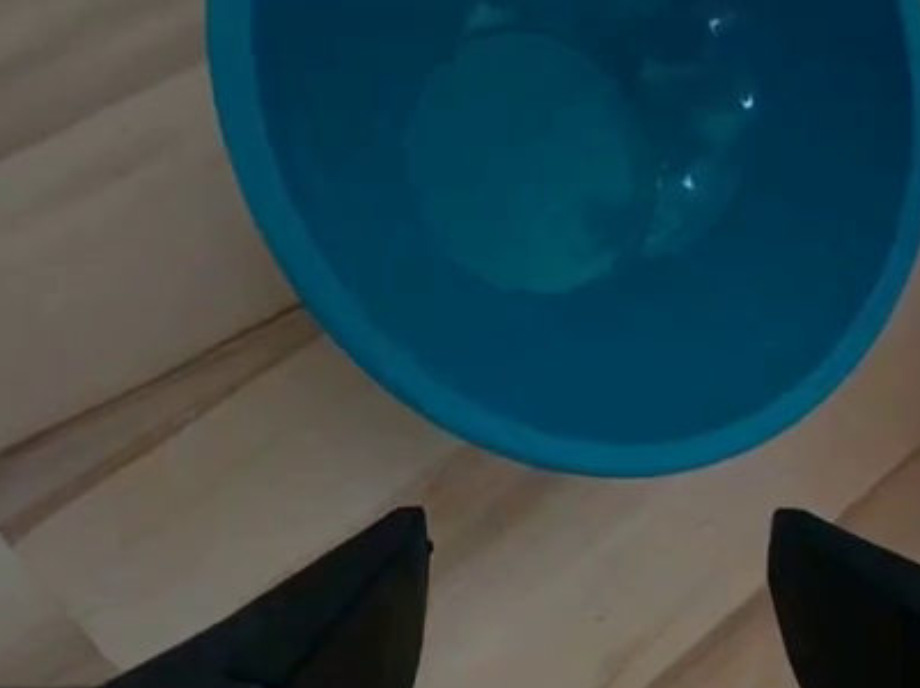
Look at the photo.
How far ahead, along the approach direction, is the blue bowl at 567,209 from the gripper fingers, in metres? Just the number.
0.108
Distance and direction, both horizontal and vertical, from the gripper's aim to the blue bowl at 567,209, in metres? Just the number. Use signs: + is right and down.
(-0.006, -0.040)
